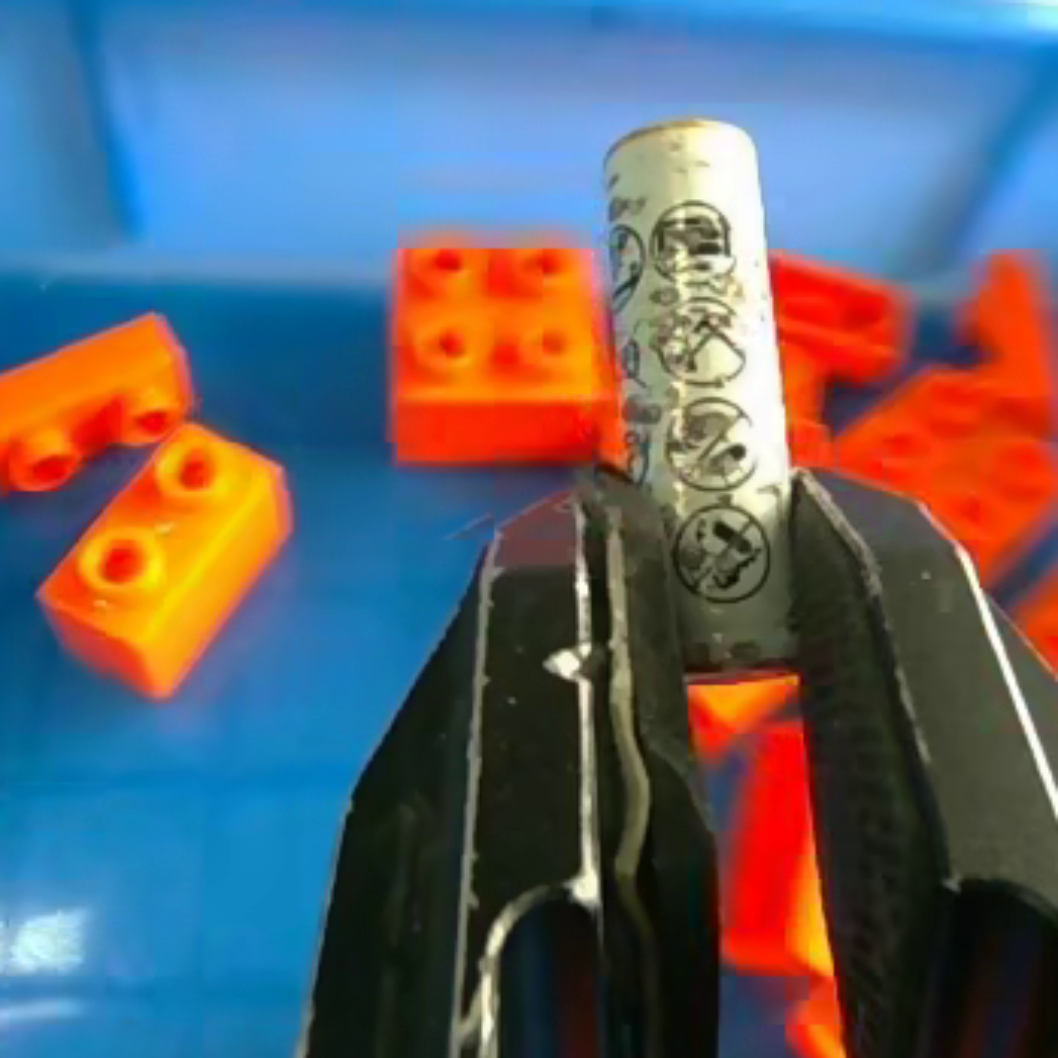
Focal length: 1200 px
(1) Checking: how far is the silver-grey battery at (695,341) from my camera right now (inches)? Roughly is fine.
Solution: Looks like 4 in.
